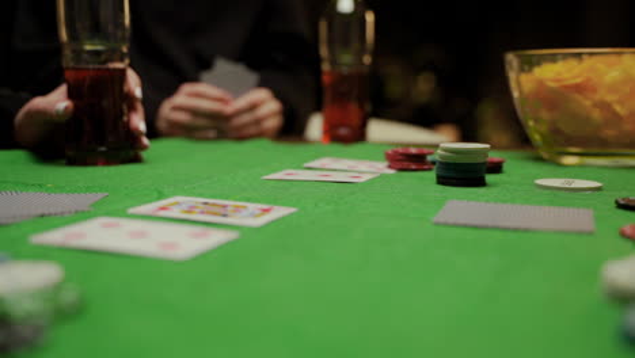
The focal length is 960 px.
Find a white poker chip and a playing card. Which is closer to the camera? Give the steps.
White poker chip: at (569, 185), depth ≈ 67.5 cm
Playing card: at (136, 236), depth ≈ 52.7 cm
Compare the depths: 52.7 < 67.5
Answer: playing card
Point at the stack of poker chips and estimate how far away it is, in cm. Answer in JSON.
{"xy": [462, 164], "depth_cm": 68.4}
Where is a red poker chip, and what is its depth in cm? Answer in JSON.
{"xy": [410, 166], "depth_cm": 76.2}
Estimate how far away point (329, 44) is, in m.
1.116
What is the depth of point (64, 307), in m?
0.440
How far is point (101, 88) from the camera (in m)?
0.778
